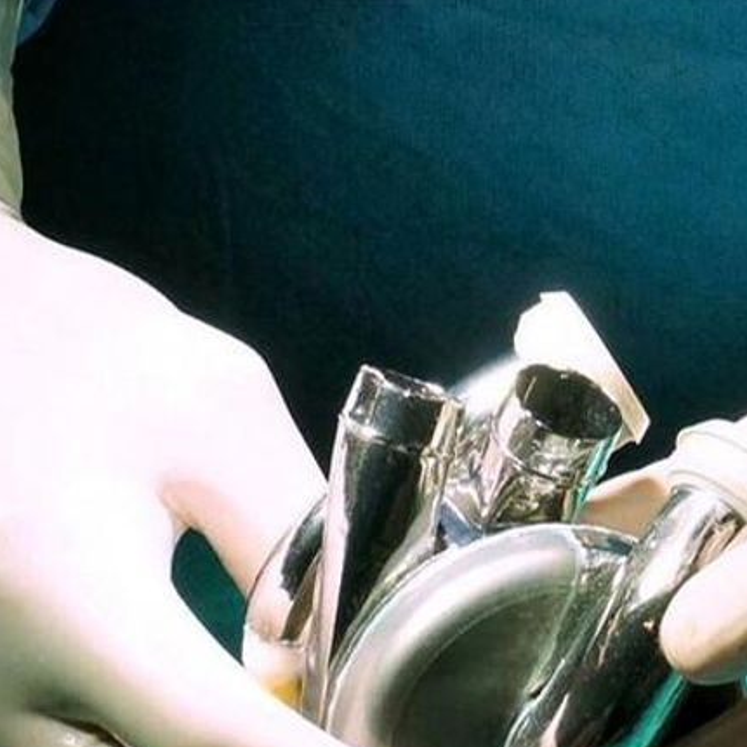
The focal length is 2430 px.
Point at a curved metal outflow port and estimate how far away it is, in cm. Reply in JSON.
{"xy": [612, 667], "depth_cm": 40.1}
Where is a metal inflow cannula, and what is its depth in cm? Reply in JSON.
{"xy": [377, 508], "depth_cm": 40.2}
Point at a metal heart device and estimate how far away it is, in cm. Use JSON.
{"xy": [499, 593], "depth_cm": 39.6}
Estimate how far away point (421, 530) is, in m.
0.409
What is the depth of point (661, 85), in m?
0.559
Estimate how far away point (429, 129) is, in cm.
56.9
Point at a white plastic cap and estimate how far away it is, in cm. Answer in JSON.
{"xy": [577, 353], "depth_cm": 42.4}
